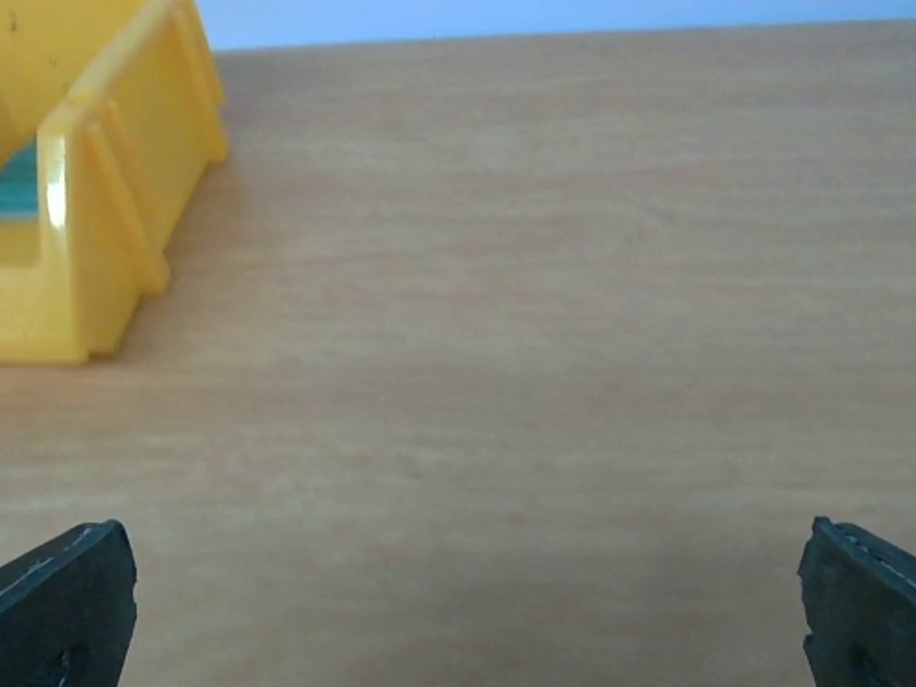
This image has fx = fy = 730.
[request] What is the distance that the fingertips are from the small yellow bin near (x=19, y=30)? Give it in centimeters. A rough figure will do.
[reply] I estimate 33 centimeters.
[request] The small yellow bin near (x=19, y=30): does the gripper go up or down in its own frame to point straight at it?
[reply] Move up.
